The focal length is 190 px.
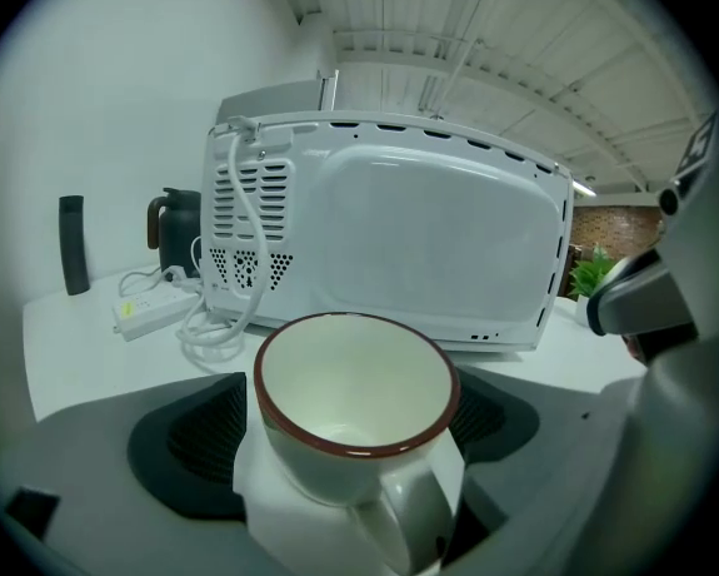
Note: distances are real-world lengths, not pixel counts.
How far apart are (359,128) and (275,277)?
0.174 m

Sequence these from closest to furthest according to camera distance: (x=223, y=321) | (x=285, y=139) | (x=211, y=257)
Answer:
(x=285, y=139), (x=211, y=257), (x=223, y=321)

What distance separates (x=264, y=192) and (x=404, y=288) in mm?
171

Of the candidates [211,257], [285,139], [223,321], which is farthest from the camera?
[223,321]

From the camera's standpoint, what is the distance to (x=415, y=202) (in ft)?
0.501

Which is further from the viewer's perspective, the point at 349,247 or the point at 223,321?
the point at 223,321

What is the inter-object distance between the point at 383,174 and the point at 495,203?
10.8cm

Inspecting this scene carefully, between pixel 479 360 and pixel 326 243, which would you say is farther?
pixel 479 360

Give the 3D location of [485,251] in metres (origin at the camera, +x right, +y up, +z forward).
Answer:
(0.119, 0.034, 0.160)

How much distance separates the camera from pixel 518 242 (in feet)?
0.503

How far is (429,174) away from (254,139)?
0.181 m

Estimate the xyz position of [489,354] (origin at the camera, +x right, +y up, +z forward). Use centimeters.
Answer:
(16.9, -8.7, 21.4)

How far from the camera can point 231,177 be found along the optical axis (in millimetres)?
146

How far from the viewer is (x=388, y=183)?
14.9 centimetres

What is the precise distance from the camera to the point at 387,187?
0.150 metres

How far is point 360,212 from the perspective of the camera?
0.521 ft

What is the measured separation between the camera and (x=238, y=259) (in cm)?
18.8

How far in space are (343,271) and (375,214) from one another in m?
0.060

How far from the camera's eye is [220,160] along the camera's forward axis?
0.155m

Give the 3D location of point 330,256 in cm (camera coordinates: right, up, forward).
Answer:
(-2.7, 3.0, 17.5)

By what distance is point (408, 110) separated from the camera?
2.138 metres

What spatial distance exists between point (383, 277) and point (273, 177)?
0.149 metres

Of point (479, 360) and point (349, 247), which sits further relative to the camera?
point (479, 360)
